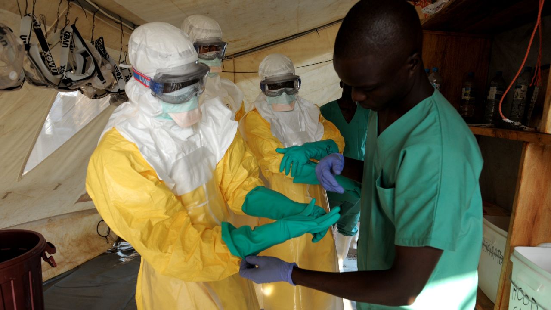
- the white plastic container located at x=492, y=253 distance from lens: 1.581m.
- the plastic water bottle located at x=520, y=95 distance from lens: 1.558m.
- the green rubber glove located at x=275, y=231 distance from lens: 1.235m.
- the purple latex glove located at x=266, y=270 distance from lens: 1.216m.
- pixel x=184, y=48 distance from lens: 1.299m.
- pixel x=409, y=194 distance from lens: 0.943m.
